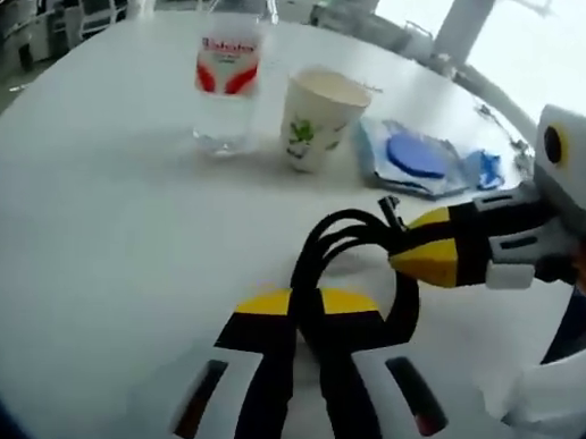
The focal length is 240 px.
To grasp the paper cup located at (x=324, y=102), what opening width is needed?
That'd be about 5.7 cm.

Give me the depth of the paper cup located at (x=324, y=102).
It's about 16.7 cm away.

